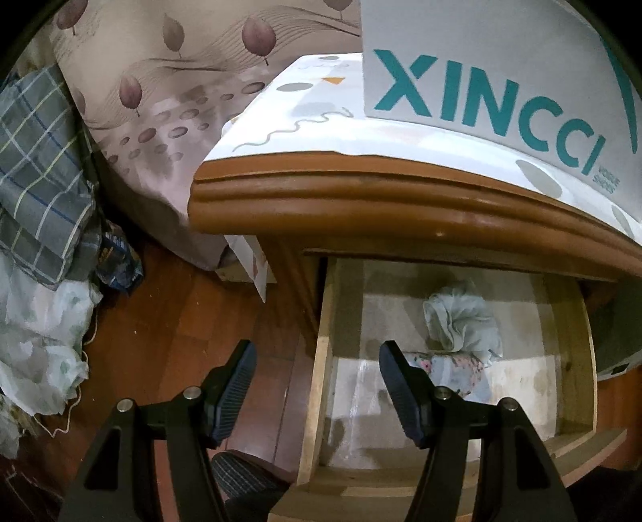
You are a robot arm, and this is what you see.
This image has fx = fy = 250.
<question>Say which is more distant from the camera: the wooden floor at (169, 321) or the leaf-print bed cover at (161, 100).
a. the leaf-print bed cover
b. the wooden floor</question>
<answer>b</answer>
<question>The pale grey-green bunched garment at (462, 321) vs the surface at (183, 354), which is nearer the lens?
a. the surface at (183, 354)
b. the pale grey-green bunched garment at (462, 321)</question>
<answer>b</answer>
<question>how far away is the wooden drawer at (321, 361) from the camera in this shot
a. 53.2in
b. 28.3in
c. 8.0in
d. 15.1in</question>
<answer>c</answer>
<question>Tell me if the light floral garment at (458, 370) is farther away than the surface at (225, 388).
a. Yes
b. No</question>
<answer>a</answer>
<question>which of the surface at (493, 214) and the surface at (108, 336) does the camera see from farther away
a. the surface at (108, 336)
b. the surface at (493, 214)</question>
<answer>a</answer>
